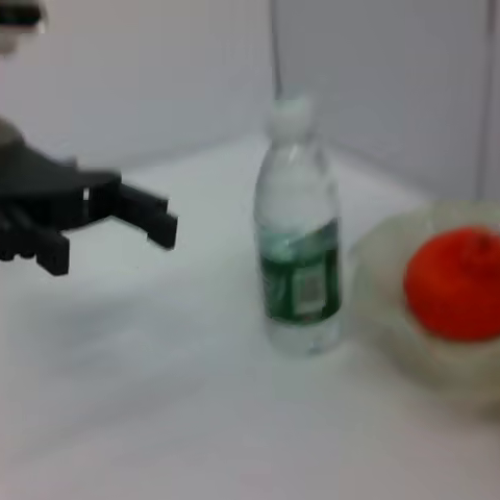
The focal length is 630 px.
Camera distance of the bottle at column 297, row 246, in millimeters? 427 millimeters
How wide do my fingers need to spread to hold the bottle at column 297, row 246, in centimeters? 5.7 centimeters
